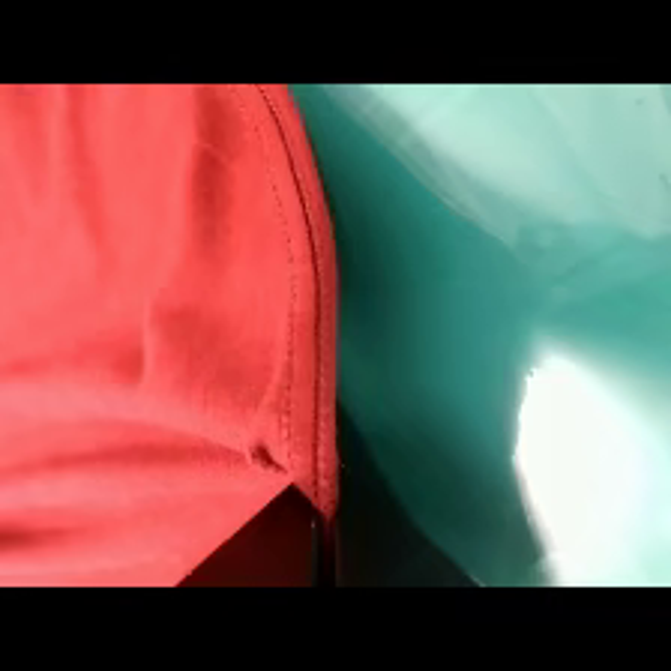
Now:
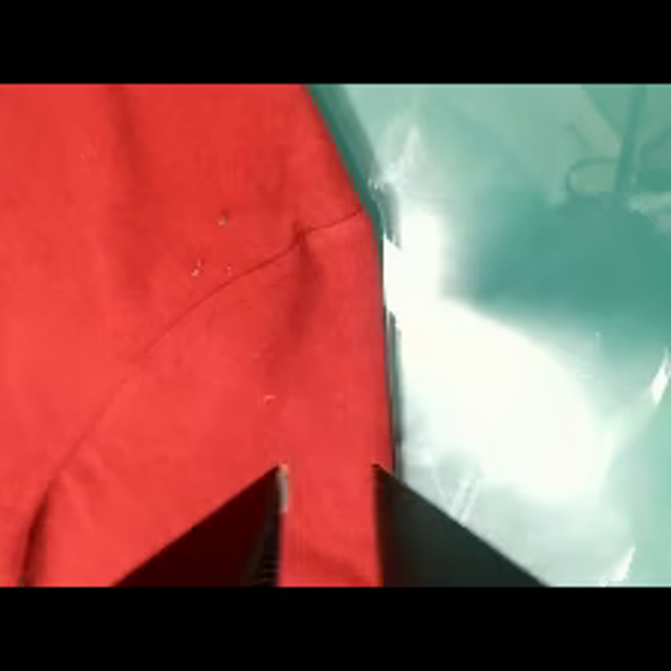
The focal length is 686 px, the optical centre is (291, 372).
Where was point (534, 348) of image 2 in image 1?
out of view
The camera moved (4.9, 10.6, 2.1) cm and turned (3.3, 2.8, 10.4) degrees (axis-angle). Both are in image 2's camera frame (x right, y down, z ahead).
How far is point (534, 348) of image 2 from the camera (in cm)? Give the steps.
In image 1: out of view, so can't triangulate
Estimated depth ≈ 20.1 cm
